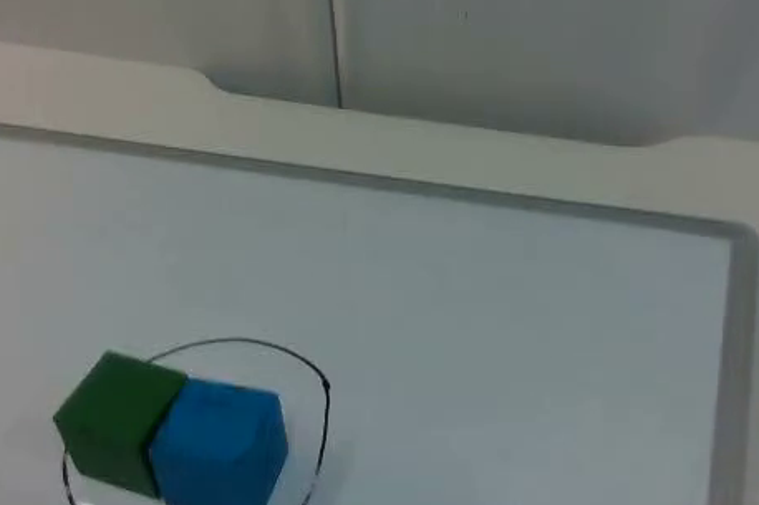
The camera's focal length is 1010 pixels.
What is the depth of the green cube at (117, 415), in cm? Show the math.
Actual size ≈ 6.5 cm
Edge pixels: (98, 480), (134, 359)
Apparent size = √((134 - 98)² + (480 - 359)²) = 126 px
Depth = focal length × actual size / apparent size = 1010 × 6.5 / 126 = 52.1 cm
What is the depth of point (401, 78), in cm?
82.0
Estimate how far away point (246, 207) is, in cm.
71.1
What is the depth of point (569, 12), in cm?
73.2
